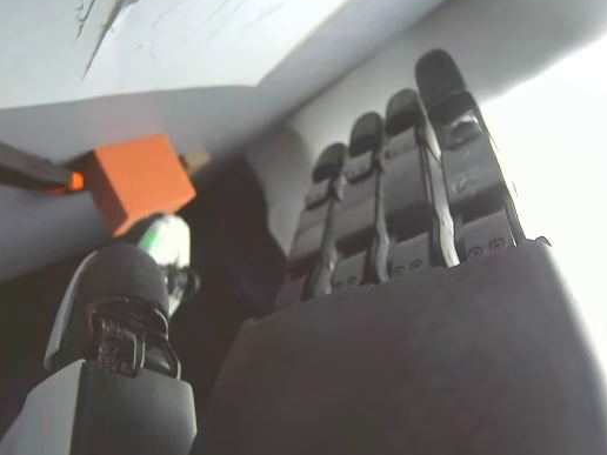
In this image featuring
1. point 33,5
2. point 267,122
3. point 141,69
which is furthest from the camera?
point 267,122

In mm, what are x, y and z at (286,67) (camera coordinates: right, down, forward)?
(-13, -127, 309)

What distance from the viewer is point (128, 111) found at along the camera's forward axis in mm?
256

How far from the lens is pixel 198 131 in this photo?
0.361 metres

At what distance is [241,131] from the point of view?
43.2 cm

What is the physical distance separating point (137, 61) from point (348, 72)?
0.877 feet

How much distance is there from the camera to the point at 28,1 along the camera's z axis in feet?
0.434

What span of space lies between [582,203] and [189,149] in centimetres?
38.4

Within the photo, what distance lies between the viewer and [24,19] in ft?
0.457

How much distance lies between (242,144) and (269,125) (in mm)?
51

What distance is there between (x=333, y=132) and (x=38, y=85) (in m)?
0.318

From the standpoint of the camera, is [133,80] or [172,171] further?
[172,171]

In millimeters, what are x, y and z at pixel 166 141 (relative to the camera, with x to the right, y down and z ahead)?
(-112, -71, 326)

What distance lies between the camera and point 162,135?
0.325 m

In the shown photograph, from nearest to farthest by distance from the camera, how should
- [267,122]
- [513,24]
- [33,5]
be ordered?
[33,5], [513,24], [267,122]

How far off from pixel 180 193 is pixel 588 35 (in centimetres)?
34.7

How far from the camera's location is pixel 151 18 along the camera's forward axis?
171 mm

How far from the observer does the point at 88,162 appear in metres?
0.306

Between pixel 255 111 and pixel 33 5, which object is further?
pixel 255 111

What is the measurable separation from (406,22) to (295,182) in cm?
24.1

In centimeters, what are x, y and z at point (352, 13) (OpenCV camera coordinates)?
(3.4, -15.0, 27.0)

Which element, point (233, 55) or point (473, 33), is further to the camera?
point (473, 33)

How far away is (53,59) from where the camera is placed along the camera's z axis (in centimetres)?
16.8
